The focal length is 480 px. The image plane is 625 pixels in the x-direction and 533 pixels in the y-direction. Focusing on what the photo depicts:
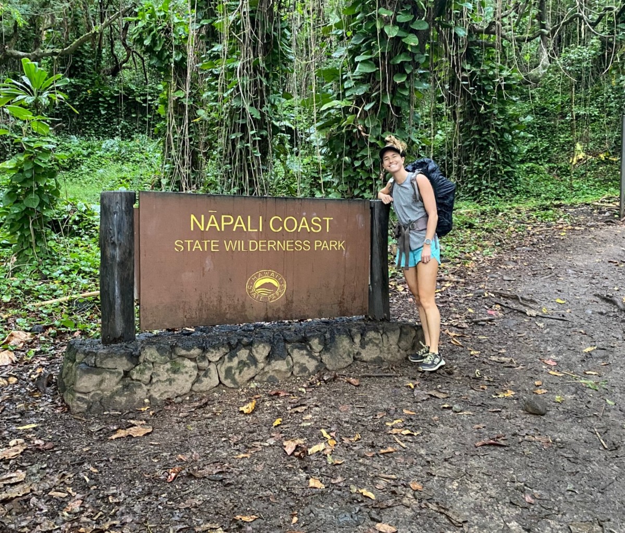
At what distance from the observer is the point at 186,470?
2531 mm

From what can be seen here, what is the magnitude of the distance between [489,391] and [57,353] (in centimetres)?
343

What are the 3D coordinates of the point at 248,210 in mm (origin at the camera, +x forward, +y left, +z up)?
(3428, 454, 395)

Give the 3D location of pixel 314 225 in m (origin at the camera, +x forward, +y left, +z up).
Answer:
(3.65, -0.02, 0.31)

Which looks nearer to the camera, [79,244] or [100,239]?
[100,239]

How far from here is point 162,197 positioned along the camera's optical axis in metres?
3.18

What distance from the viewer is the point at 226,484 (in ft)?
7.94

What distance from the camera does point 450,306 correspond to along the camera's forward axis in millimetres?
5207

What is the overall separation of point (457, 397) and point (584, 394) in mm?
913

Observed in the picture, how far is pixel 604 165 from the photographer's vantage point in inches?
505

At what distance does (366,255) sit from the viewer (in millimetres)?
3855

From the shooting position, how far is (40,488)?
93.6 inches

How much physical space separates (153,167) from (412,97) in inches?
311

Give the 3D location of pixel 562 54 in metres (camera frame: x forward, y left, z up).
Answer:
(10.00, -5.18, 4.39)

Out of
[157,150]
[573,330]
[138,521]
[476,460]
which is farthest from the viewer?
[157,150]

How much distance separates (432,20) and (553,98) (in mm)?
12616

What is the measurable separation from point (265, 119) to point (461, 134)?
725 cm

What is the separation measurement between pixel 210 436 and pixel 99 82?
17.8 metres

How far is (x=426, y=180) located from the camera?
3.37 meters

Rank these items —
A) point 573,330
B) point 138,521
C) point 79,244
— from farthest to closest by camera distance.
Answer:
point 79,244, point 573,330, point 138,521

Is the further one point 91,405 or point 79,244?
point 79,244

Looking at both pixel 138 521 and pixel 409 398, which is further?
pixel 409 398

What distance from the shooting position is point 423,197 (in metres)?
3.37
